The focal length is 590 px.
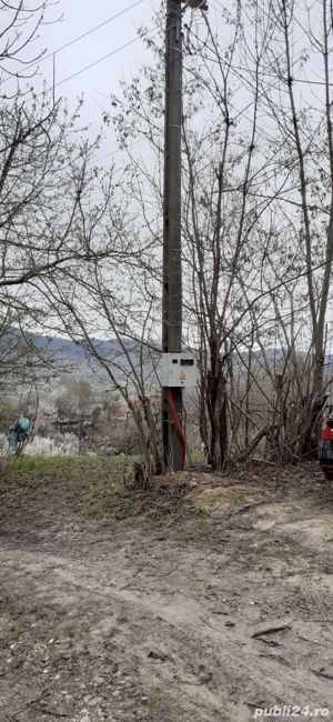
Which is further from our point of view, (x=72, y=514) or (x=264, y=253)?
(x=264, y=253)

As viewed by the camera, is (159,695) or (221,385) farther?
(221,385)

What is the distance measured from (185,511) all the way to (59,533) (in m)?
1.31

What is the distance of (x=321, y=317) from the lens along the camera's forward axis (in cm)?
924

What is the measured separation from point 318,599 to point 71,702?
1606 mm

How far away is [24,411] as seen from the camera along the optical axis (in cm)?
1379

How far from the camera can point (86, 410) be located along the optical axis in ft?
92.7

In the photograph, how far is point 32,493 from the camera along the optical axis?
7.75 m

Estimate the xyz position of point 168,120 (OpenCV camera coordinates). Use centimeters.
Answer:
(2, -306, 746)

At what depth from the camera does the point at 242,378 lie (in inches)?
355

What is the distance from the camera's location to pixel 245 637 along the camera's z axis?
325cm

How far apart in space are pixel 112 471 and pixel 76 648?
18.0ft

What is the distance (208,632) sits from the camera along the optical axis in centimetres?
334

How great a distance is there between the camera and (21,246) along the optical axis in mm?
8156

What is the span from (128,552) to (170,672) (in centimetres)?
204

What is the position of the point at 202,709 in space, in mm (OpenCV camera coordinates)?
(163, 1575, 2654)

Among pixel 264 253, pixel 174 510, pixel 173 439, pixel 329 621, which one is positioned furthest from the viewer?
pixel 264 253

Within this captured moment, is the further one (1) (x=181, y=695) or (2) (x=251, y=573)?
(2) (x=251, y=573)

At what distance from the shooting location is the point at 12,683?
313cm

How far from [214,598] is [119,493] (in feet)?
10.5

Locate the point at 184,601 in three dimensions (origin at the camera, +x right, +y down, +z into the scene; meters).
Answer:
(0.12, 1.56, 3.80)

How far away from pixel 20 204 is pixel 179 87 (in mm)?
2610

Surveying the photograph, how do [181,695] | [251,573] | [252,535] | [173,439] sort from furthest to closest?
[173,439] > [252,535] > [251,573] > [181,695]
